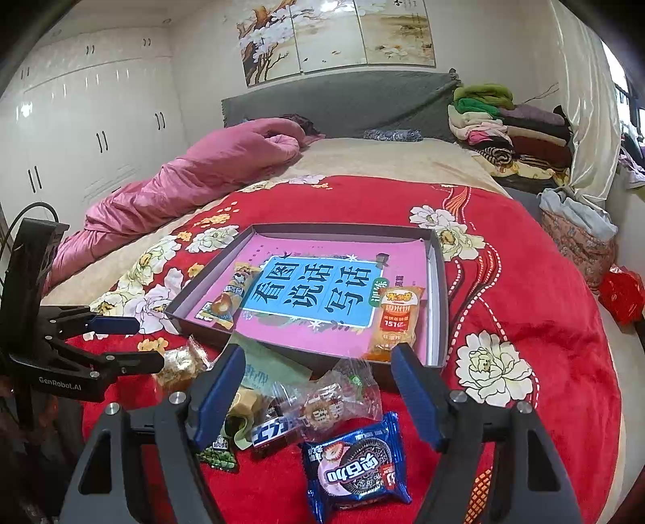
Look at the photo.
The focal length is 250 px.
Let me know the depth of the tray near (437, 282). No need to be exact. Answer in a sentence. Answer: The tray near (437, 282) is at a depth of 262 mm.
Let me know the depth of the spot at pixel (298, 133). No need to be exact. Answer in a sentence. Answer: The spot at pixel (298, 133) is at a depth of 1335 mm.
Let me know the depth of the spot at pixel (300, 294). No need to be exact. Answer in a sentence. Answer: The spot at pixel (300, 294) is at a depth of 297 mm.
